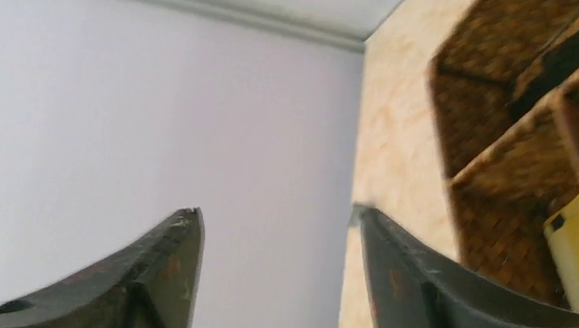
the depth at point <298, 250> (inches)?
27.3

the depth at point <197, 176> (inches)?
26.8

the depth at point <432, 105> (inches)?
13.1

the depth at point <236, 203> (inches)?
27.0

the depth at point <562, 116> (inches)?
8.3

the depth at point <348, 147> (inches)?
29.4

